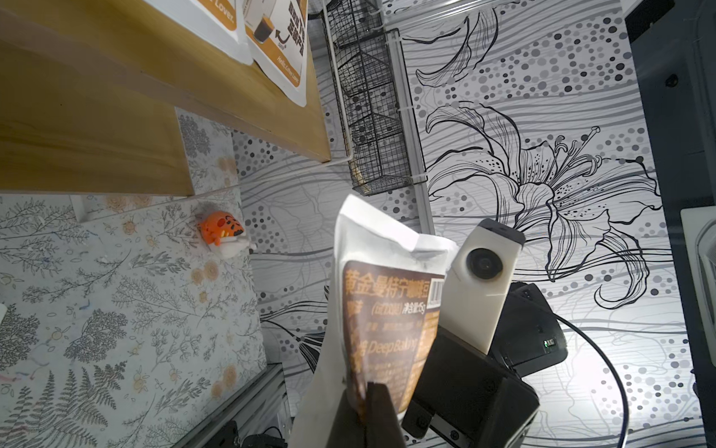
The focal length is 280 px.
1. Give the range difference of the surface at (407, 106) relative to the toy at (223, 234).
0.149 meters more distance.
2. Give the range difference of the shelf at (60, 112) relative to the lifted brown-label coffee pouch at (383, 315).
0.137 meters more distance.
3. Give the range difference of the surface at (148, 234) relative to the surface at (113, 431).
0.105 meters more distance.
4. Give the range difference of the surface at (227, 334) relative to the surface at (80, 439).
0.268 meters more distance.
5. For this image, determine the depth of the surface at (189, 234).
0.546 meters.
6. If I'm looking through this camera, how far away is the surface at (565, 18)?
0.656 meters, roughly.
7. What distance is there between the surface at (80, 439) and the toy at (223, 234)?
Somewhere around 0.326 meters.
